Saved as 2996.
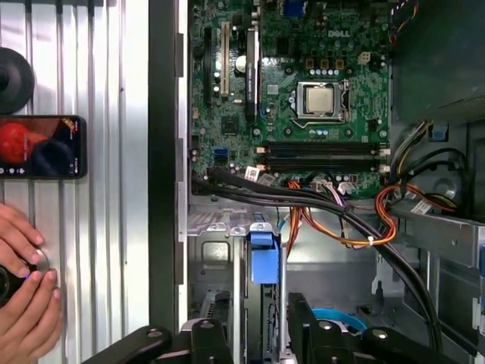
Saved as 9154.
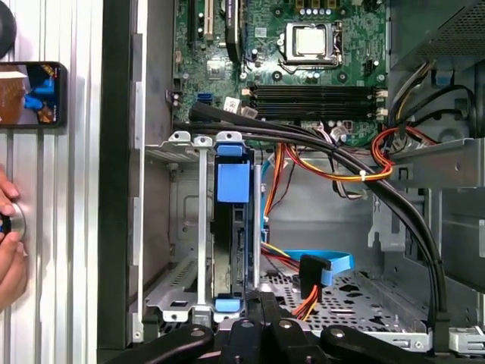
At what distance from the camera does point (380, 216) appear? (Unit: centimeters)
Around 29.5 centimetres.
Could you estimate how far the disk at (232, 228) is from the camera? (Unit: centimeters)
Around 20.6 centimetres.
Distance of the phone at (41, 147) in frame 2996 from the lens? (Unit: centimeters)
Around 36.9 centimetres.
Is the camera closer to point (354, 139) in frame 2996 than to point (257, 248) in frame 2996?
No.
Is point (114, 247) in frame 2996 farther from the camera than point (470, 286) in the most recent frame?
Yes.
